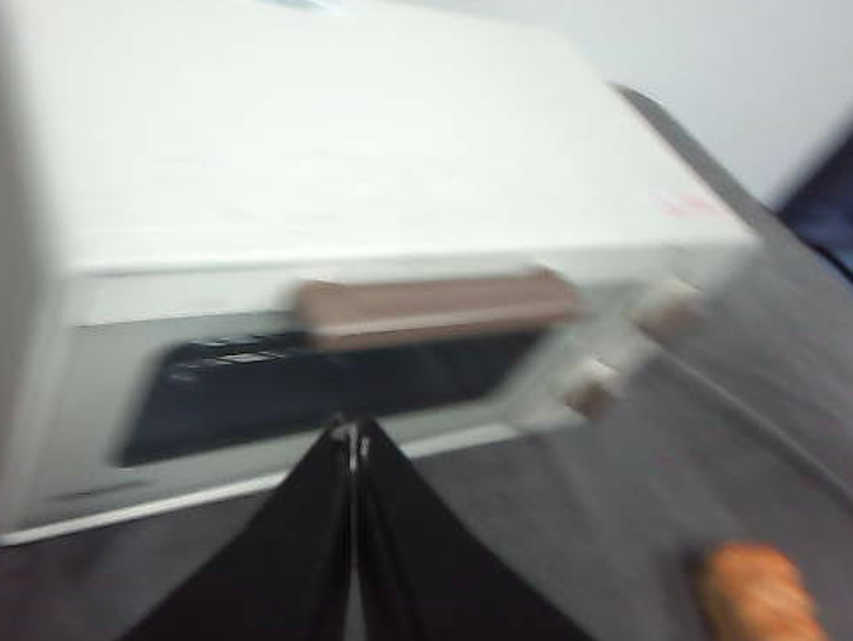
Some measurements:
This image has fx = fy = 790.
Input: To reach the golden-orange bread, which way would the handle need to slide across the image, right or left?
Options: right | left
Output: right
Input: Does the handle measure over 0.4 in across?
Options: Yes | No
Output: Yes
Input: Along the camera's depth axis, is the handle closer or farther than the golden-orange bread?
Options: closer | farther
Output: closer
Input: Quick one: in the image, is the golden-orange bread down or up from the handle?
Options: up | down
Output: down
